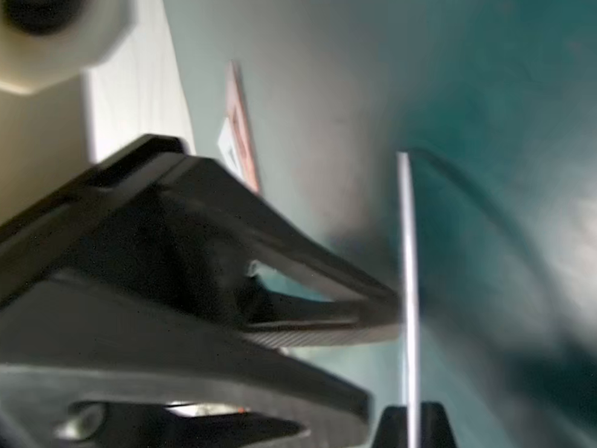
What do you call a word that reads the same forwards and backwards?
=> A palindrome
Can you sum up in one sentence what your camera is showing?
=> A black gripper is seen up close beside a thin, shiny, upright strip or rod, over a blurry dark green surface with a pinkish-and-white item in the background.
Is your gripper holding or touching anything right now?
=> It appears to be touching or gripping a thin, shiny strip or rod at its fingertips, though the contact is hard to confirm.
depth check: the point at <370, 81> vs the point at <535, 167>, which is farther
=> the point at <370, 81>
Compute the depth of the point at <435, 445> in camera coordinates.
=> 7.8 cm
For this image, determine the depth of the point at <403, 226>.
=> 11.0 cm
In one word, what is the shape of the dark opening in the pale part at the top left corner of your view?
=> Round
